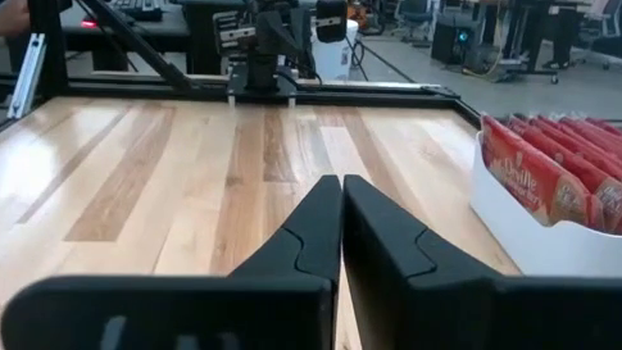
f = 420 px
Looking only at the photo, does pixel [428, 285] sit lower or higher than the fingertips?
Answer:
Lower
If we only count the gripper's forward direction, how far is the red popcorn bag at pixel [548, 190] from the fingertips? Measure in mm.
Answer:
About 199 millimetres
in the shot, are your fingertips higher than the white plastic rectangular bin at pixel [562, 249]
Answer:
Yes
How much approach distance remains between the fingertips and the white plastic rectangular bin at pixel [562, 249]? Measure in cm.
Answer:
About 17.1 centimetres
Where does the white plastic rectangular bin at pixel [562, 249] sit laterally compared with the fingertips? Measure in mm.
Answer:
Right: 192 millimetres
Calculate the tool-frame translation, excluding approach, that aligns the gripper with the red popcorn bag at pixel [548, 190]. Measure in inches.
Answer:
Right: 7.4 inches / down: 4.5 inches
